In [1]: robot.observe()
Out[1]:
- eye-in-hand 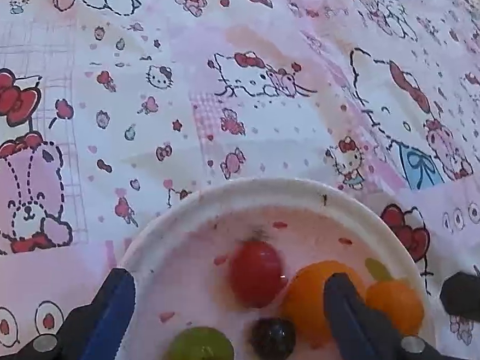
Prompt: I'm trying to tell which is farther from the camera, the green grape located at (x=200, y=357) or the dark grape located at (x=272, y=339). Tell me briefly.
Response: The more distant is the dark grape.

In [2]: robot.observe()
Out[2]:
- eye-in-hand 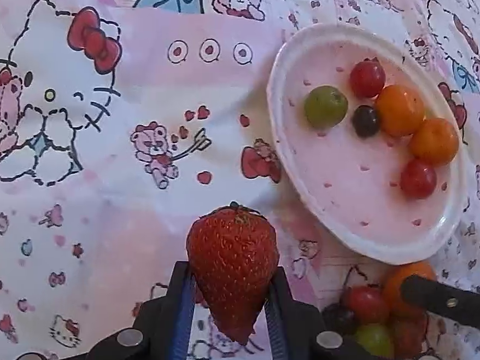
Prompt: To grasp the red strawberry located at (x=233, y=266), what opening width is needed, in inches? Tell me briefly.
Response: 1.1 inches or so.

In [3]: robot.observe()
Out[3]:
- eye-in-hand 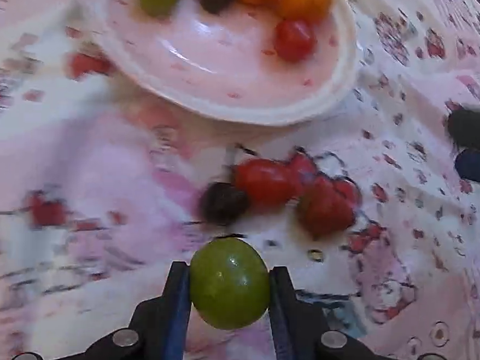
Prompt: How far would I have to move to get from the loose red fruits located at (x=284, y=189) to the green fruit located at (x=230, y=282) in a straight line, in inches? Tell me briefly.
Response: 3.3 inches or so.

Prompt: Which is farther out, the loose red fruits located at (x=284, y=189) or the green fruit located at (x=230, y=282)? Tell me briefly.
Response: The loose red fruits is the more distant one.

